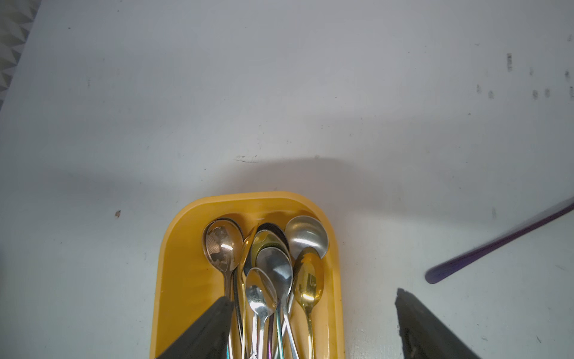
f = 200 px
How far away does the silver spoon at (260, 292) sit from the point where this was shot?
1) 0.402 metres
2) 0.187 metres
2)
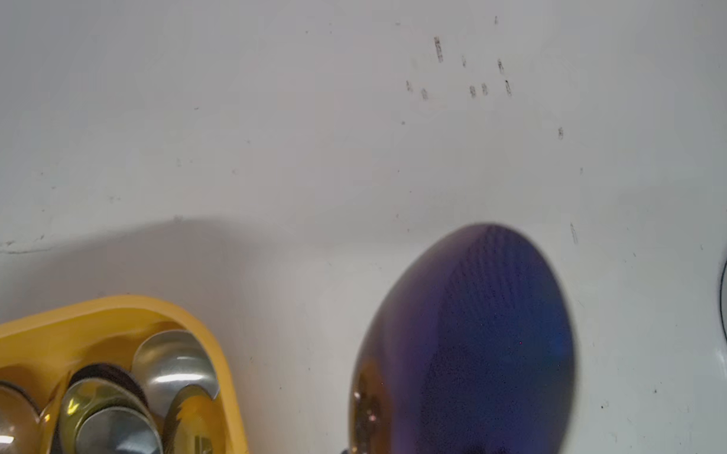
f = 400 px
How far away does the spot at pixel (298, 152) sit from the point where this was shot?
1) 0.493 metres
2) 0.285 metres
2)
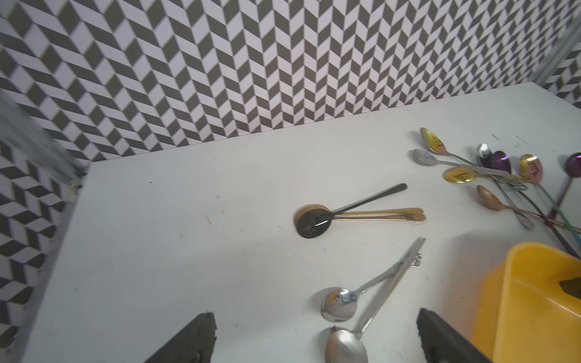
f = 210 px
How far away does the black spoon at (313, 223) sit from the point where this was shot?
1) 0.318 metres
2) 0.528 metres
1)
